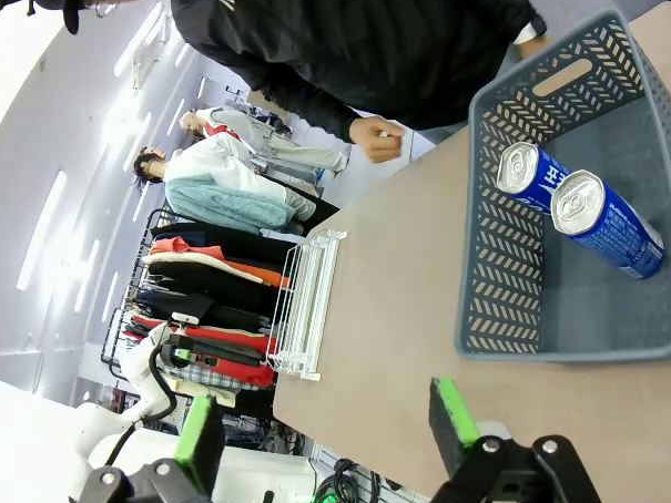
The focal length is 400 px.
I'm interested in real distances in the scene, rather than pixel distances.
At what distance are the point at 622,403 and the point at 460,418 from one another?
1.066ft

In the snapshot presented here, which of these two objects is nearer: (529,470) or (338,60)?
(529,470)

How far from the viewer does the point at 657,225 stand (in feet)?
1.039

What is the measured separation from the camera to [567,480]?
0.273 ft

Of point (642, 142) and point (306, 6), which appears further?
point (306, 6)

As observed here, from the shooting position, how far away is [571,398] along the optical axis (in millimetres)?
385

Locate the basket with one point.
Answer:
[556,250]

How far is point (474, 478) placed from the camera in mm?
92

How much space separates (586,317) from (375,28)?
20.37 inches

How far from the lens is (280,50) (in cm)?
63.1

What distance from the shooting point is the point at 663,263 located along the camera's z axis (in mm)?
302

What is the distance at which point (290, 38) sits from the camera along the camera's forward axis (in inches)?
23.74

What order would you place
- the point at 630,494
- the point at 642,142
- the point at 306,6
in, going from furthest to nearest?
the point at 306,6 > the point at 642,142 > the point at 630,494

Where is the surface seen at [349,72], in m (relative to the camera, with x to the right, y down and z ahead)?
(0.026, -0.307, 0.648)

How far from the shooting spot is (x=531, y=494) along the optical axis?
0.312ft

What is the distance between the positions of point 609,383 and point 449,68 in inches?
22.01

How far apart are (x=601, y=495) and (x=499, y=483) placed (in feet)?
1.122

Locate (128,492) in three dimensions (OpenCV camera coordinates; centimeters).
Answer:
(-5.8, 6.7, 8.8)
